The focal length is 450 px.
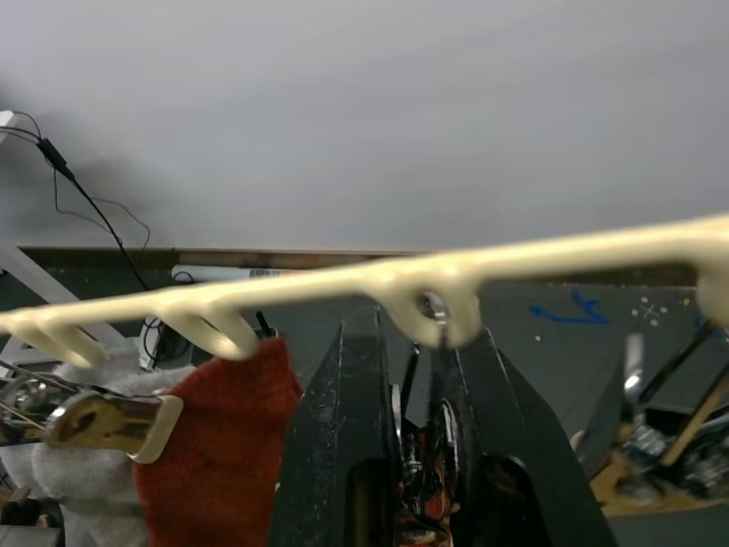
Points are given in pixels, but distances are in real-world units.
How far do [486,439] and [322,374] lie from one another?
0.03 metres

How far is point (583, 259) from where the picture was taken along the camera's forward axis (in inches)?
2.71

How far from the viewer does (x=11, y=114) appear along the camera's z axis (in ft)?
2.85

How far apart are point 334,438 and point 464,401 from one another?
0.02 meters

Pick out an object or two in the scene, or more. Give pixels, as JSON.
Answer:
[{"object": "brass-coloured clip", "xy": [108, 419]}]

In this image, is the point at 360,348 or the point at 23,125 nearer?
the point at 360,348

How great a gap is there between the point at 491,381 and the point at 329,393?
0.085 feet

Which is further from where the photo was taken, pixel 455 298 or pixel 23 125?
pixel 23 125

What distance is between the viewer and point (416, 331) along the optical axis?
0.262 feet

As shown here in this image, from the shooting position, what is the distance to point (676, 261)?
70 mm

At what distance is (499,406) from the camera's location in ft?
0.22

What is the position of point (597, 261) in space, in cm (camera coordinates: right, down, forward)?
(3.7, -0.2, 7.0)

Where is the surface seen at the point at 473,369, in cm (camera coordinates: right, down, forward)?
(1.8, 1.6, 7.3)

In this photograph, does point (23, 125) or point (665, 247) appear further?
point (23, 125)

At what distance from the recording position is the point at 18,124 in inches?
34.94

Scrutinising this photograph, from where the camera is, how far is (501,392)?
69 millimetres

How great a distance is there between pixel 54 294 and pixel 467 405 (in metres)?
1.15

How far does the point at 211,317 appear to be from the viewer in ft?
0.26
